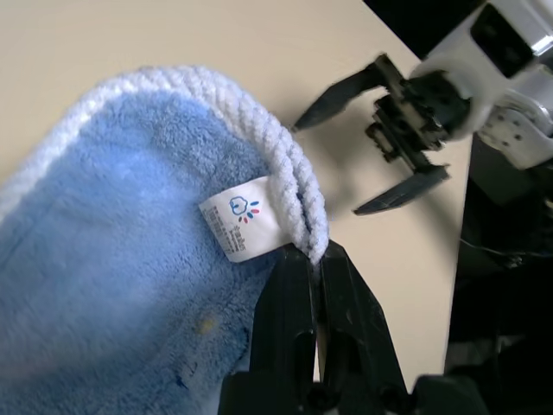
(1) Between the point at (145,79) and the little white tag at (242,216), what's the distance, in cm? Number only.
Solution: 5.9
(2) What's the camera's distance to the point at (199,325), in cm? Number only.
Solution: 12.9
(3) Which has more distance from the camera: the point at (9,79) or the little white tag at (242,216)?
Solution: point at (9,79)
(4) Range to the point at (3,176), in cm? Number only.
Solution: 17.4
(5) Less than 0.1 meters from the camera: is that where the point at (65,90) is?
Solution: No
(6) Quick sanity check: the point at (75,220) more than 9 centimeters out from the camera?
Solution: Yes
